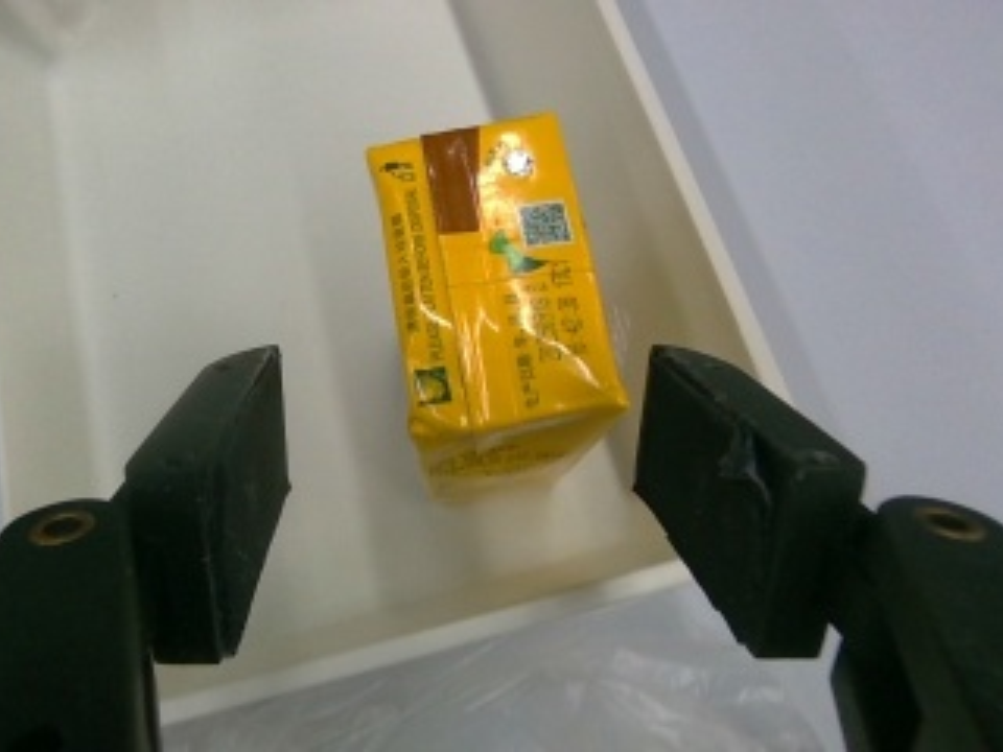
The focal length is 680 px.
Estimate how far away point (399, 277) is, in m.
0.13
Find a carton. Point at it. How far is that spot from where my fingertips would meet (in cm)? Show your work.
Where the fingertips would meet: pixel (478, 415), depth ≈ 11.2 cm
Carton: pixel (499, 296), depth ≈ 12.9 cm
Ahead = object depth − fingertip depth = 12.9 − 11.2 = 1.7 cm
Right of the fingertips ≈ 0.5 cm
Down from the fingertips ≈ -2.1 cm
Distance = √(ahead² + right² + down²) = √(1.7² + 0.5² + (-2.1)²) = 2.7 cm
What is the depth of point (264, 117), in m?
0.27
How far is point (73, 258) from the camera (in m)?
0.26
